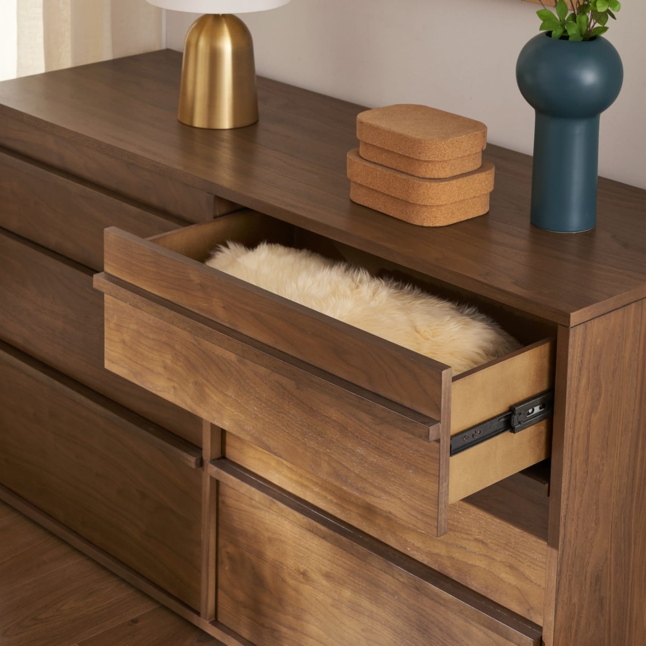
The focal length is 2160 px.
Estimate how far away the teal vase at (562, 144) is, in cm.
329.5
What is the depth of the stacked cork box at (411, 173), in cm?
341.3
